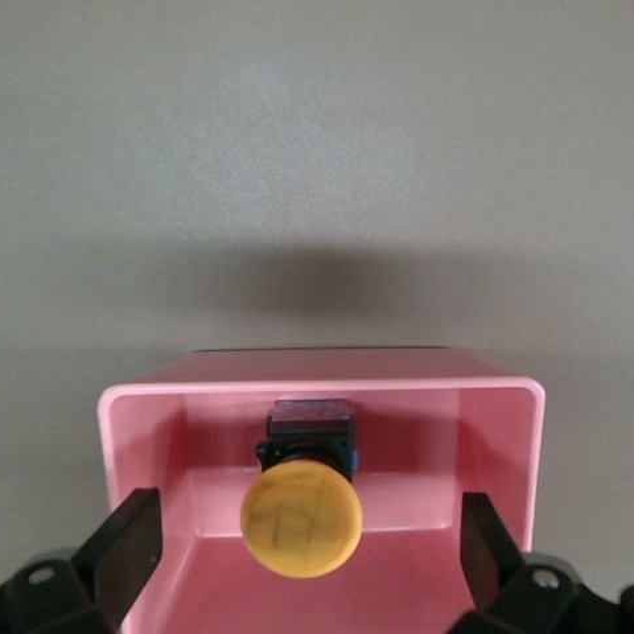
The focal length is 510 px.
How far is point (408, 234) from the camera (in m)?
0.229
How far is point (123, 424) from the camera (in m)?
0.167
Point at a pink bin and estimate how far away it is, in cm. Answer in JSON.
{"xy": [449, 425], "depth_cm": 24.6}
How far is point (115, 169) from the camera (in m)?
0.214
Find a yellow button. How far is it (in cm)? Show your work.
Position in the image: (300, 511)
Endpoints: (241, 519), (361, 519)
Apparent span = 361 - 241 = 120 px
Actual span: about 3.7 cm
Distance from the camera = focal length * actual span / apparent span = 510 * 3.7 / 120 = 15.7 cm
